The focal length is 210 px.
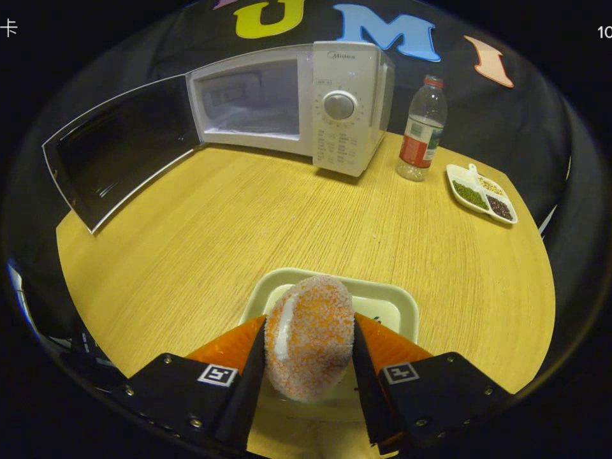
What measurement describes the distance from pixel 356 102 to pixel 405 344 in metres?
0.272

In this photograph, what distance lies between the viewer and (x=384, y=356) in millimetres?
80

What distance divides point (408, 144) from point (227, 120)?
36.6 cm

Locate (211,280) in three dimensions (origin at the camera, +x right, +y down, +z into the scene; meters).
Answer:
(-0.103, 0.063, 0.200)

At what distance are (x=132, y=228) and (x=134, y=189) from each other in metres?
0.120

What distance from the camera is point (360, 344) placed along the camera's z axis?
0.318ft

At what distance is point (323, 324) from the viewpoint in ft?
0.342

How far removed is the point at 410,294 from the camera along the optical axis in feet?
0.611

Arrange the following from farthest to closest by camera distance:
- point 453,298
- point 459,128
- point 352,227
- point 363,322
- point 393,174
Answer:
point 459,128, point 393,174, point 352,227, point 453,298, point 363,322

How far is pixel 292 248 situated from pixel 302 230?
31 millimetres

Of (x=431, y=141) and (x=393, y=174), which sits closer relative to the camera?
(x=431, y=141)

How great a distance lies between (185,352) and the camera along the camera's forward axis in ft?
0.455

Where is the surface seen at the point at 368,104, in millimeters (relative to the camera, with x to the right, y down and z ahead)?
(75, -173, 198)

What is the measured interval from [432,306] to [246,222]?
0.820 feet

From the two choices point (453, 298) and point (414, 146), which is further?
point (414, 146)

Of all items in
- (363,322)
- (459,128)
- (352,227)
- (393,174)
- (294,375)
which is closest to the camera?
(294,375)

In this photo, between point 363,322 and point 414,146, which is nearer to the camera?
point 363,322

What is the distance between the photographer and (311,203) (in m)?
0.283

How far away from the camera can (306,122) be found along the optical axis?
0.282m

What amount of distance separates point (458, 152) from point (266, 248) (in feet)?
2.412

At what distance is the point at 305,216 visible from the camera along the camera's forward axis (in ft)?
0.870

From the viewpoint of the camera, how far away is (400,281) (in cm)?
19.8

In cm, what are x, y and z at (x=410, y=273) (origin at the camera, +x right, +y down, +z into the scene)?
(11.6, 5.6, 20.4)
